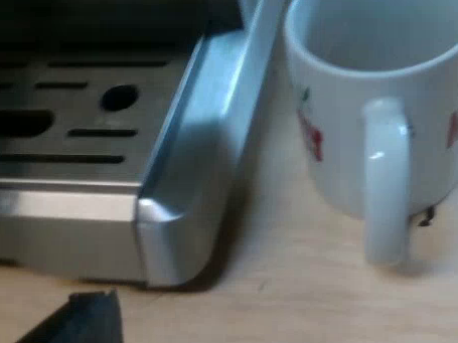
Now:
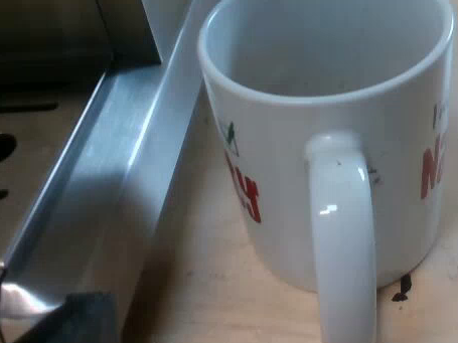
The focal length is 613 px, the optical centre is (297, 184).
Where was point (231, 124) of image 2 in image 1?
[307, 88]
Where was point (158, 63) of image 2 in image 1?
[243, 29]
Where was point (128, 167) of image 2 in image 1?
[222, 115]
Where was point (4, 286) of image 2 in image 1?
[141, 200]
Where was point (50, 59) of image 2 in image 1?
[156, 23]
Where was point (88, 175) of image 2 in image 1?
[194, 121]
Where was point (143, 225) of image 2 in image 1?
[230, 162]
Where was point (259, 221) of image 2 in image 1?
[320, 161]
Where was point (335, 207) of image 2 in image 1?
[382, 154]
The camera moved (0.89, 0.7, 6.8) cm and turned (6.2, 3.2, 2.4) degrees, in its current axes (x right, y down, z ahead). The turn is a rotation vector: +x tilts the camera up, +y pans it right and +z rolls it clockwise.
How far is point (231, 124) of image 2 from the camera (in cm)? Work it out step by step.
Same point in image 1: (307, 88)
Lens distortion: small
With the camera's turn undone = (307, 88) rotated by (-6.2, -3.2, -2.4) degrees = (270, 155)
Parallax in x = 270 - 231 = 39 px
Pixels from centre = 270 - 297 = -27 px
Depth = (focal length * move right - pixels from centre * move ahead) / parallax = (613 * 0.89 - (-27) * 6.8) / 39 = (545.57 - (-183.6)) / 39 = 729.17 / 39 = 18.7 cm
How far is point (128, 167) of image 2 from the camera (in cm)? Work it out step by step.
Same point in image 1: (222, 115)
Lens distortion: small
With the camera's turn undone = (222, 115) rotated by (-6.2, -3.2, -2.4) degrees = (186, 185)
Parallax in x = 186 - 128 = 58 px
Pixels from centre = 186 - 297 = -111 px
Depth = (focal length * move right - pixels from centre * move ahead) / parallax = (613 * 0.89 - (-111) * 6.8) / 58 = (545.57 - (-754.8)) / 58 = 1300.37 / 58 = 22.4 cm
